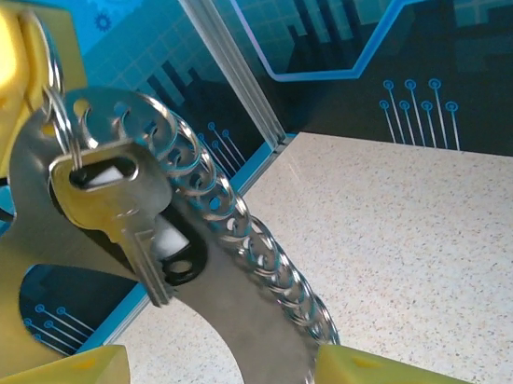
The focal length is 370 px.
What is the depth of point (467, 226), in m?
0.492
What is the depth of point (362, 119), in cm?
67.9
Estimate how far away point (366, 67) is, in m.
0.583
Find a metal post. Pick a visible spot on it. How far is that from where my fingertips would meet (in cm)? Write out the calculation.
Where the fingertips would meet: at (221, 363), depth ~ 9.3 cm
Metal post: at (233, 65), depth ~ 79.5 cm
Ahead = object depth - fingertip depth = 79.5 - 9.3 = 70.2 cm
Right of the fingertips ~ 3.7 cm
Down from the fingertips ~ -38.9 cm
Distance = sqrt(ahead**2 + right**2 + down**2) = sqrt(70.2**2 + 3.7**2 + (-38.9)**2) = 80.3 cm
